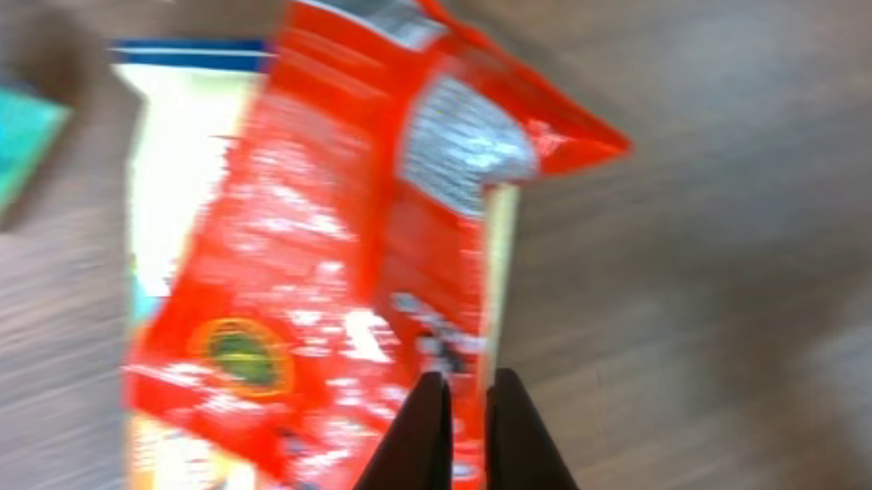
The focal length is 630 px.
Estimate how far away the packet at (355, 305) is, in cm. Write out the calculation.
True size: about 14.5 cm
Edge pixels: (282, 481), (472, 27)
Size in pixels = sqrt((472 - 282)^2 + (481 - 27)^2) = 492 px
Depth = focal length * true size / size in pixels = 630 * 14.5 / 492 = 18.6 cm
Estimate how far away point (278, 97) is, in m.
0.171
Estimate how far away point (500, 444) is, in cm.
7.1
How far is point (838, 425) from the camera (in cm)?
31.0
